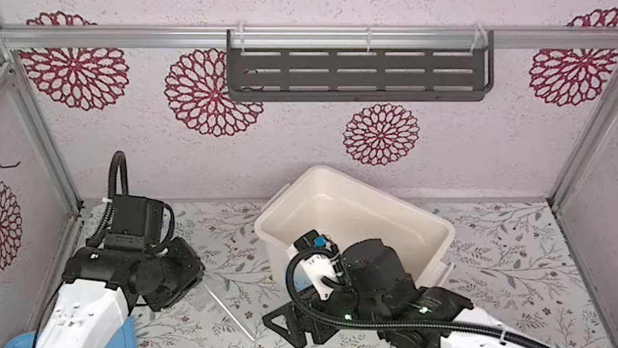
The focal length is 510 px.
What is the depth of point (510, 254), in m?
1.151
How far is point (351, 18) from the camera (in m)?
0.944
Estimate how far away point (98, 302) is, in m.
0.530
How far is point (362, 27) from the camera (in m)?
0.951
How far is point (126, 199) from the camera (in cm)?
63.2
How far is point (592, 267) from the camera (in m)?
1.168
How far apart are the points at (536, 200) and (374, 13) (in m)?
0.639
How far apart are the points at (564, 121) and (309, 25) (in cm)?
60.3
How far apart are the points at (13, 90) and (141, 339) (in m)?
0.552
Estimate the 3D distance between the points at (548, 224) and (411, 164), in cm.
35.2
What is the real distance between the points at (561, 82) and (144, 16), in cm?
83.3
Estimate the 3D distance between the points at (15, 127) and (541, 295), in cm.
114.2
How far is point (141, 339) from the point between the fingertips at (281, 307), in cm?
36.6
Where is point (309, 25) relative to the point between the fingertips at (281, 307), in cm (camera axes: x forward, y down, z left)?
16.0, -50.4, -4.8
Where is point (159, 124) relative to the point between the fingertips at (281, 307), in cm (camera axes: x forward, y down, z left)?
32.4, -36.3, 27.2
